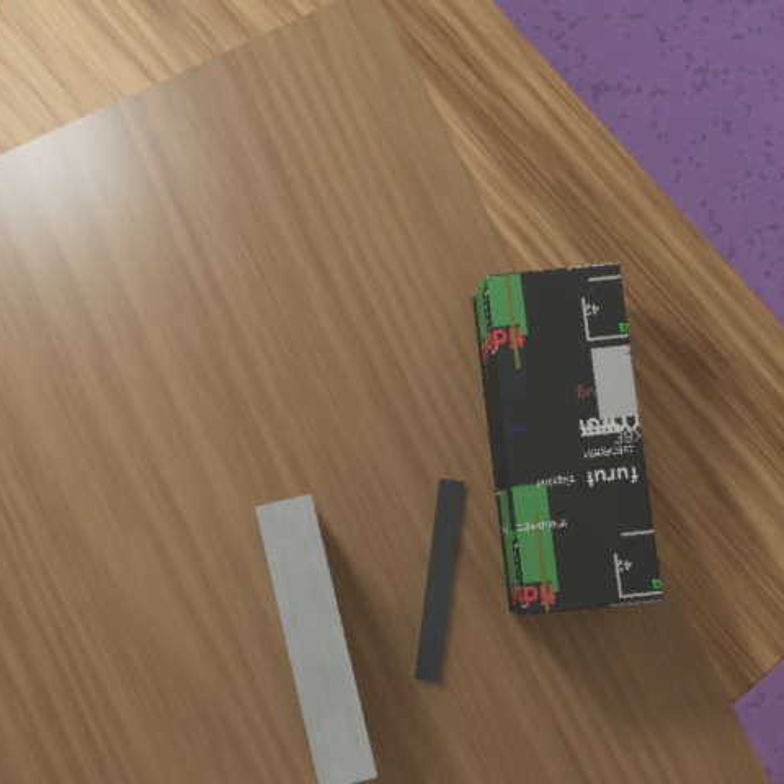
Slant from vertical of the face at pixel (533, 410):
90°
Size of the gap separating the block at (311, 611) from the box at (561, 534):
8 cm
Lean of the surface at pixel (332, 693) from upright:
90°
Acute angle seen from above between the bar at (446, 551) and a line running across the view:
83°
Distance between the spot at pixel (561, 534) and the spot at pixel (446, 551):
8 cm
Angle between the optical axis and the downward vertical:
7°
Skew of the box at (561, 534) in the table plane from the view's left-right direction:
84°
